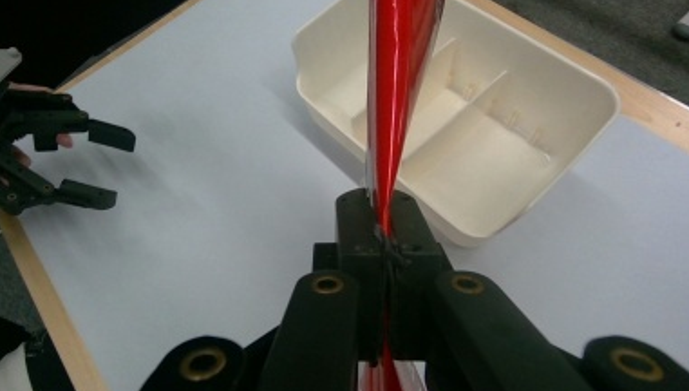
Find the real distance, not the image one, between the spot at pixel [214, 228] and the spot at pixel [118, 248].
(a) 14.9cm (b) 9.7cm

(b)

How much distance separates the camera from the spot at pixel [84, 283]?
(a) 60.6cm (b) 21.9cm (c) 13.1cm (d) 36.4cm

(d)

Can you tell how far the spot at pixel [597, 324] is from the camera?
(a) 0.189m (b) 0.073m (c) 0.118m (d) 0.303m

(d)

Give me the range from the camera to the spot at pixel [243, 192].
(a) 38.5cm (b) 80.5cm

(a)

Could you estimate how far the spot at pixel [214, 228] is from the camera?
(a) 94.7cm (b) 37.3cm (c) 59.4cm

(b)

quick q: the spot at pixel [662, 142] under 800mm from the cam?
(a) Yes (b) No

(a)

